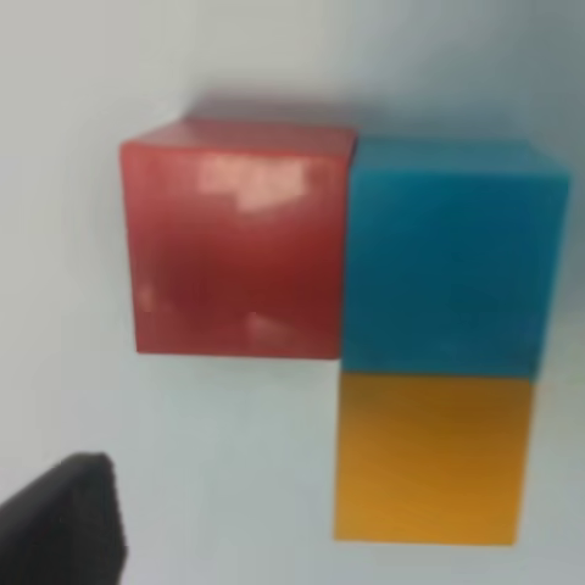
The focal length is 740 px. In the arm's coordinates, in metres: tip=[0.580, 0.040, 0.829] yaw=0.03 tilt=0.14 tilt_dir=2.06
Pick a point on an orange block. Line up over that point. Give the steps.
Orange block: at (434, 447)
Spot straight below the gripper: (392, 416)
Error right in the picture ≈ 0.009 m
Error up in the picture ≈ -0.006 m
Picture right, in the arm's axes = (cos(yaw), sin(yaw)) = (cos(0.03), sin(0.03)) = (1.000, 0.030)
Picture up, in the arm's axes = (-sin(yaw), cos(yaw)) = (-0.030, 1.000)
Move = error right × picture right + error up × picture up = 0.009 × (1.000, 0.030) + (-0.006) × (-0.030, 1.000) = (0.009, -0.006) m
Target = tip + move = (0.580, 0.040) + (0.009, -0.006) = (0.589, 0.034) m
Length of the move = √(0.009² + (-0.006)²) = 0.011 m
Already lined up (within 0.02 m)? 0.011 < 0.02, so yes
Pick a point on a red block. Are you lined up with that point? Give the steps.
Red block: at (235, 204)
Spot straight below the gripper: (392, 416)
Error right in the picture ≈ -0.028 m
Error up in the picture ≈ 0.041 m
Picture right, in the arm's axes = (cos(yaw), sin(yaw)) = (cos(0.03), sin(0.03)) = (1.000, 0.030)
Picture up, in the arm's axes = (-sin(yaw), cos(yaw)) = (-0.030, 1.000)
Move = error right × picture right + error up × picture up = -0.028 × (1.000, 0.030) + 0.041 × (-0.030, 1.000) = (-0.029, 0.040) m
Target = tip + move = (0.580, 0.040) + (-0.029, 0.040) = (0.551, 0.080) m
Length of the move = √((-0.029)² + 0.040²) = 0.049 m
Lined up (within 0.02 m)? 0.049 ≥ 0.02, so no
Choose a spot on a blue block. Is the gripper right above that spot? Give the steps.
Blue block: at (455, 222)
Spot straight below the gripper: (392, 416)
Error right in the picture ≈ 0.011 m
Error up in the picture ≈ 0.039 m
Picture right, in the arm's axes = (cos(yaw), sin(yaw)) = (cos(0.03), sin(0.03)) = (1.000, 0.030)
Picture up, in the arm's axes = (-sin(yaw), cos(yaw)) = (-0.030, 1.000)
Move = error right × picture right + error up × picture up = 0.011 × (1.000, 0.030) + 0.039 × (-0.030, 1.000) = (0.010, 0.039) m
Target = tip + move = (0.580, 0.040) + (0.010, 0.039) = (0.590, 0.079) m
Length of the move = √(0.010² + 0.039²) = 0.040 m
Lined up (within 0.02 m)? 0.040 ≥ 0.02, so no
